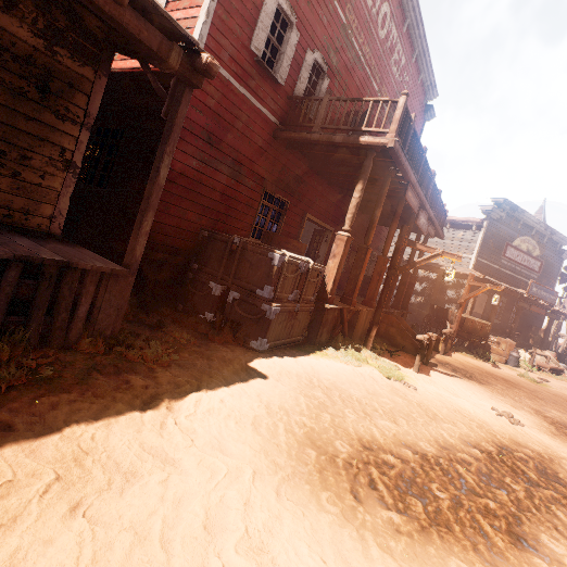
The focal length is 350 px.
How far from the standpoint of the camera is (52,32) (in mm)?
4369

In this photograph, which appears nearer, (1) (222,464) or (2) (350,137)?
(1) (222,464)

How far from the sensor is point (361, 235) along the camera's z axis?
1642cm

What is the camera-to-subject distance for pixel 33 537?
1.85 metres

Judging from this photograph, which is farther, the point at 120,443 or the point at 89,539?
the point at 120,443

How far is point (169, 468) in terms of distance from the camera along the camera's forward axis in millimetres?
2673

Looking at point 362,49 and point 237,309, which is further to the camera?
point 362,49

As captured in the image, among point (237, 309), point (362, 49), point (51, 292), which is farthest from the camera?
point (362, 49)

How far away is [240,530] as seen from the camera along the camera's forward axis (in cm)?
233

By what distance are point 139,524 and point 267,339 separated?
4.21 meters

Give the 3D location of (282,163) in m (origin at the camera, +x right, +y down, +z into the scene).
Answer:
(-0.02, -3.43, 9.61)

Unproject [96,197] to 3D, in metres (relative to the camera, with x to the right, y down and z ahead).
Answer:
(-4.07, -1.90, 7.39)

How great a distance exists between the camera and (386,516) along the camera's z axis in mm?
2969

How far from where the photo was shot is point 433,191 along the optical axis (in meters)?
12.5

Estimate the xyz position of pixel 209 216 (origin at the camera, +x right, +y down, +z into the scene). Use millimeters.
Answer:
(-1723, -1576, 7934)

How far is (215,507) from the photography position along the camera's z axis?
2471 mm

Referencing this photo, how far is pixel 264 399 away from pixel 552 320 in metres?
25.6

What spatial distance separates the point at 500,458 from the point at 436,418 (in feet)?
3.23

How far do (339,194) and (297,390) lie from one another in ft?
32.1

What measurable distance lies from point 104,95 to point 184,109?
4.88 metres

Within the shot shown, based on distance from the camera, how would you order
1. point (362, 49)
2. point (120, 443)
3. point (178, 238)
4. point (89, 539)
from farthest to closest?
1. point (362, 49)
2. point (178, 238)
3. point (120, 443)
4. point (89, 539)

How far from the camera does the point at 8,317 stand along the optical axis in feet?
11.5

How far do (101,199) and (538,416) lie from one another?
10.8m
